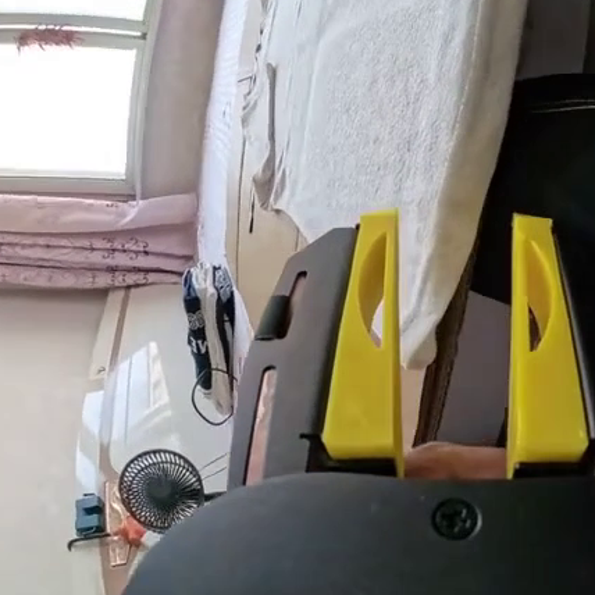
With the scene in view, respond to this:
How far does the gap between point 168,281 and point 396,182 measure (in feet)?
11.697

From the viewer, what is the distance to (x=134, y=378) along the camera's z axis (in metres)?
2.669

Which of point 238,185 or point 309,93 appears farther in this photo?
point 238,185

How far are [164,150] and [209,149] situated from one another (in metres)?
0.861

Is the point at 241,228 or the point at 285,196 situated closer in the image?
the point at 285,196

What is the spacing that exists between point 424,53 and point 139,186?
3775 millimetres

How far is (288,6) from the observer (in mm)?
743

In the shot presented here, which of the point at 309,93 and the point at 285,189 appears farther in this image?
the point at 285,189

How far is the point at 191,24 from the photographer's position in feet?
9.893

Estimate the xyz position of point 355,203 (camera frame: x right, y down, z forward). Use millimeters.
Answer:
(63, -106, 434)

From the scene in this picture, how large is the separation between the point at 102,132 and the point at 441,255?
14.110 ft

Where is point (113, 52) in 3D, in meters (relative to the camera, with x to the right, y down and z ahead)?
(-2.026, -2.204, 3.327)

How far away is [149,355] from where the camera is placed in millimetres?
2872

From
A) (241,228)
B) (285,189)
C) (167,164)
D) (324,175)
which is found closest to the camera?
(324,175)

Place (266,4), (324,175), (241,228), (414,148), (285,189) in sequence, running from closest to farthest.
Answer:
1. (414,148)
2. (324,175)
3. (285,189)
4. (266,4)
5. (241,228)

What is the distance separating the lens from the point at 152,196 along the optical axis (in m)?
3.659

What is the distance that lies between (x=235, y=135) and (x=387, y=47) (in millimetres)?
1234

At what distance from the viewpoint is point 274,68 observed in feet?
2.725

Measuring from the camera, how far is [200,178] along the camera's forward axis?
3.461m

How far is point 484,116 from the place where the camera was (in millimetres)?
223

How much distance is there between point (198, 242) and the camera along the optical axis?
3499mm

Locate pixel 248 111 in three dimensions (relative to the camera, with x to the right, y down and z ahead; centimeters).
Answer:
(-17.2, -52.7, 109.0)

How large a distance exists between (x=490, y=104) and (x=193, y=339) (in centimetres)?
172.4
